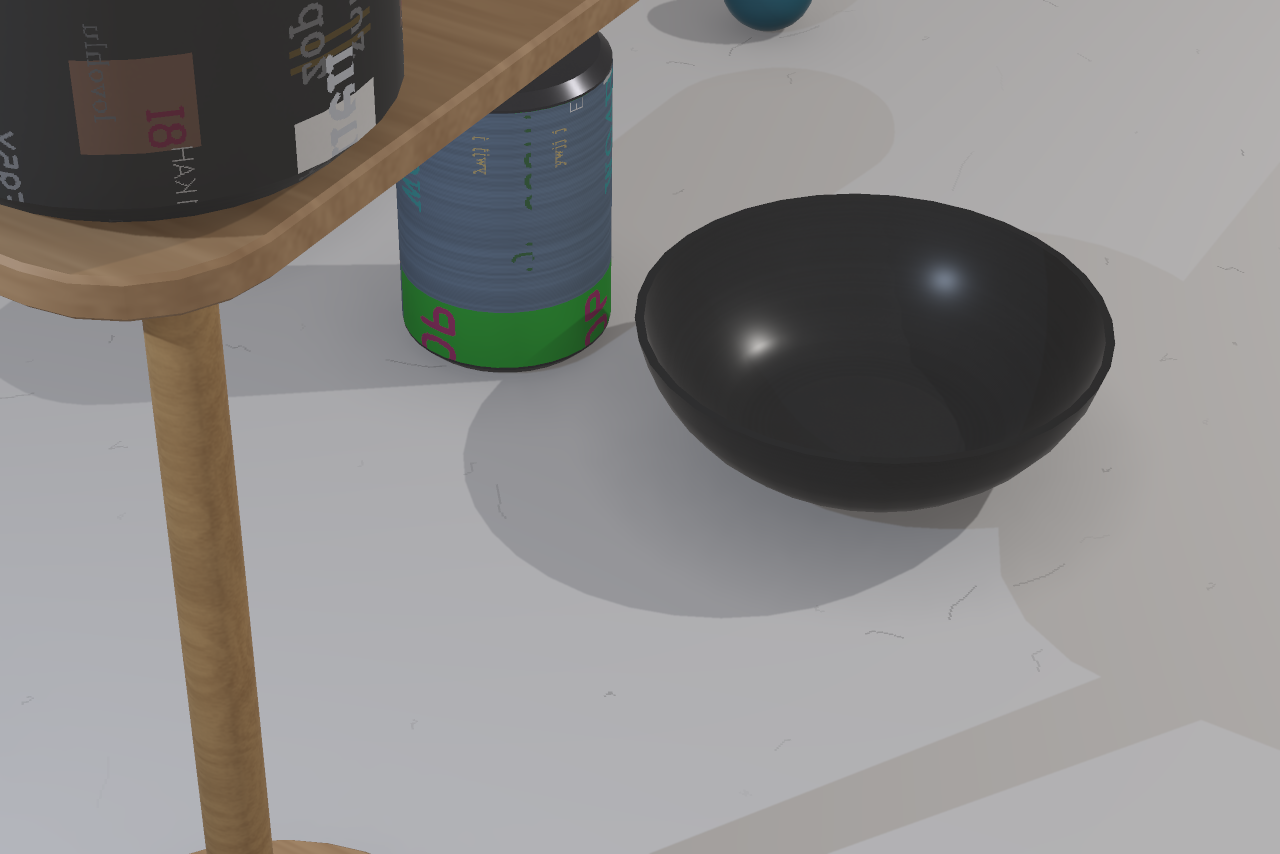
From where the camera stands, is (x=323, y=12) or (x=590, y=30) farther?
(x=590, y=30)

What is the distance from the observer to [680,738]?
2.490ft

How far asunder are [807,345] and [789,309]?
1.4 cm

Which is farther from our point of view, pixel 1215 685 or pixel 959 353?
pixel 959 353

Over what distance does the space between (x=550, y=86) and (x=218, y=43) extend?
0.469m

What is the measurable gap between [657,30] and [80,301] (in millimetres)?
741

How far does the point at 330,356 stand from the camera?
91.2 cm

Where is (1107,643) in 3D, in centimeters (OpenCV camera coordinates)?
(14.2, 6.6, 79.5)

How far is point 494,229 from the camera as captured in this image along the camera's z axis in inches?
34.07

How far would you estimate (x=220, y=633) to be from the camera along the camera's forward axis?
579 mm

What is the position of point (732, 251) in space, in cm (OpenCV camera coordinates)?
(3.2, -6.0, 89.9)

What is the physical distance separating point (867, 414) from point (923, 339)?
4.2 cm

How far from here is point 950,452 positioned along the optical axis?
0.865 m

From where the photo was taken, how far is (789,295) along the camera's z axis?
0.909 meters

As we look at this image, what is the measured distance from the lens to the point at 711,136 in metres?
1.037

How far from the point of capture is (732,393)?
883 millimetres

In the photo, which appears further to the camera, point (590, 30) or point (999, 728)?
point (999, 728)
